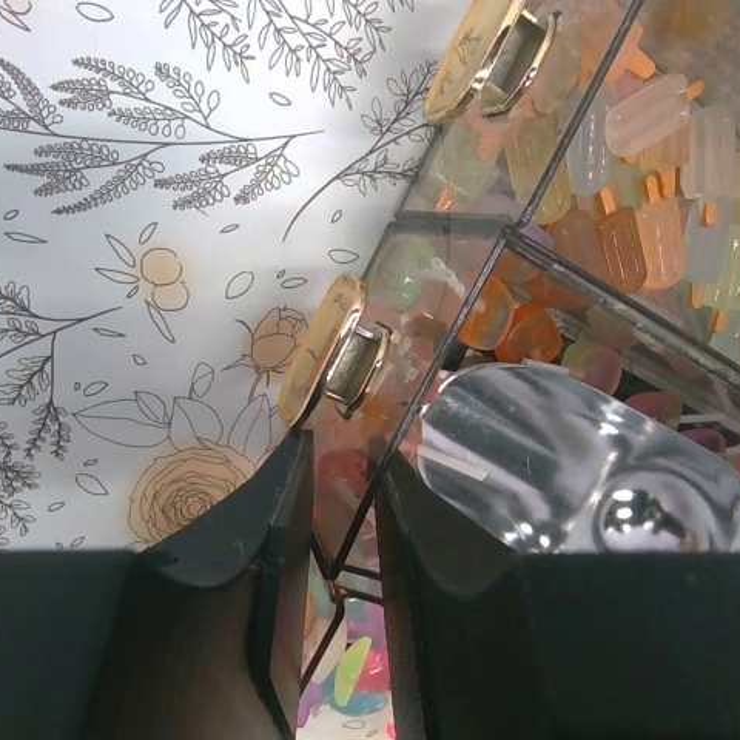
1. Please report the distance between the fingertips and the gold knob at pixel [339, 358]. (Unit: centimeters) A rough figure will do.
Something like 2 centimeters.
